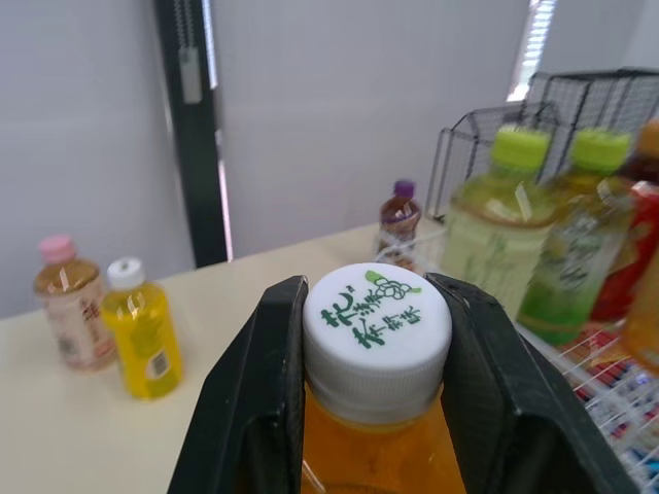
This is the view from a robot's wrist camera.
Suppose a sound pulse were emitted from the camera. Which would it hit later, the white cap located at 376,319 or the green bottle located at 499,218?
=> the green bottle
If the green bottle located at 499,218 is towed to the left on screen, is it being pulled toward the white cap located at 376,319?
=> yes
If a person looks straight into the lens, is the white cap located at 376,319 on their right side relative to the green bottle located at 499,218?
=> yes
